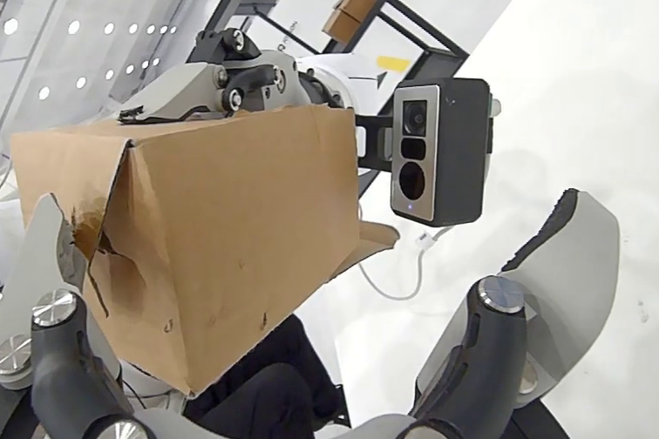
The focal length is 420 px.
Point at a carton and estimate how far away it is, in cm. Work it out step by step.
Position in the image: (221, 243)
Edge pixels: (193, 121), (229, 366)
Size in the image = sqrt((229 - 193)^2 + (366 - 121)^2) = 248 px
Real size ≈ 7.8 cm
Depth = focal length * real size / size in the image = 420 * 7.8 / 248 = 13.2 cm
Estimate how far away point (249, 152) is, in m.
0.139
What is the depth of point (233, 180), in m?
0.134
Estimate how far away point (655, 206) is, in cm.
24.2
